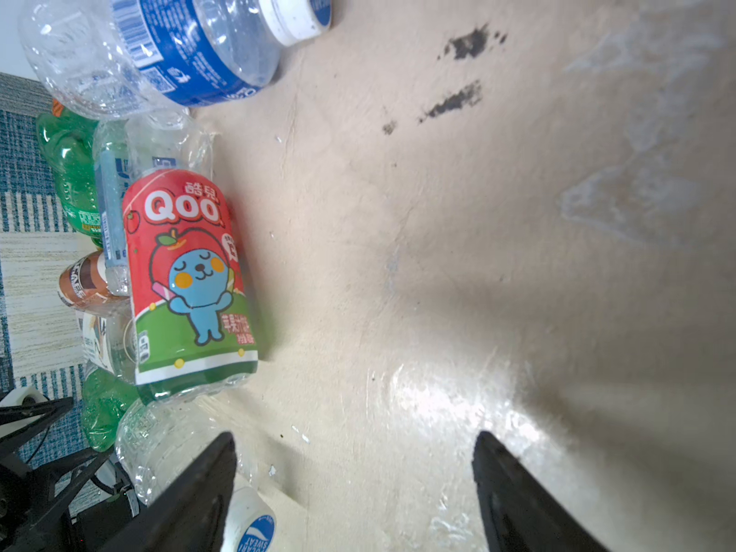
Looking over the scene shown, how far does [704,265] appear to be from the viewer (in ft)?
0.274

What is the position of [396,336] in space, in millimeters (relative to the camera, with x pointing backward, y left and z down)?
(-142, -13, 25)

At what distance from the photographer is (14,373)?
1.789 feet

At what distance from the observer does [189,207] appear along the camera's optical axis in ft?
0.576

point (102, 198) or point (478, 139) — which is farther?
point (102, 198)

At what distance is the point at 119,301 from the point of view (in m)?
0.226

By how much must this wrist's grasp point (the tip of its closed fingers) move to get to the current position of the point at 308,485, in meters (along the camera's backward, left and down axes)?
(-0.096, 0.032, 0.071)

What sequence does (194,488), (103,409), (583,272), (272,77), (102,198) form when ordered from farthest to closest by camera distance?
(103,409), (102,198), (272,77), (583,272), (194,488)

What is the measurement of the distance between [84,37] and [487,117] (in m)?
0.193

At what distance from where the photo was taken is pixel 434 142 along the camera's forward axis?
0.124 meters

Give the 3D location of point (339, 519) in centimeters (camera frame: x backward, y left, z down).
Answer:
(-17.7, 1.6, 12.9)

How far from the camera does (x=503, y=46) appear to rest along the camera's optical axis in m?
0.106

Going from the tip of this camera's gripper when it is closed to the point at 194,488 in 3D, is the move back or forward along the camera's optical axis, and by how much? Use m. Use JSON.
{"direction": "back", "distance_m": 0.024}

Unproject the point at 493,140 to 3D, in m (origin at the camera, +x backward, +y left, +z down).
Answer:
(-0.111, -0.044, -0.044)

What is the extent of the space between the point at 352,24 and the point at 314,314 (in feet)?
0.443

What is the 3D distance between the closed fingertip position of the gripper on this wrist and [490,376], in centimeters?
5.8

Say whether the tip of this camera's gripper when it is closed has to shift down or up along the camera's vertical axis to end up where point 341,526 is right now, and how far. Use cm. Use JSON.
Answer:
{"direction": "down", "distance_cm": 8.3}

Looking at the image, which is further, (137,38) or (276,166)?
(276,166)

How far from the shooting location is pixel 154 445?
210 millimetres

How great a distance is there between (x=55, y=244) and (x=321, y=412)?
73.6cm

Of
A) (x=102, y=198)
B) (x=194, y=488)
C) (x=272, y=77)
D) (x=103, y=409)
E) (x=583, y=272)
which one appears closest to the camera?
(x=194, y=488)

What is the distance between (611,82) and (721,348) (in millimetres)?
72

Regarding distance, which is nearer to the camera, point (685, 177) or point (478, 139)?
point (685, 177)

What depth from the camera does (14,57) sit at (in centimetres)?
20.8

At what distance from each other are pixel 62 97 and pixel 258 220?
0.121 metres

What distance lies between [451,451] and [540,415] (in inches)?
1.57

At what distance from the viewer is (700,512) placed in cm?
8.8
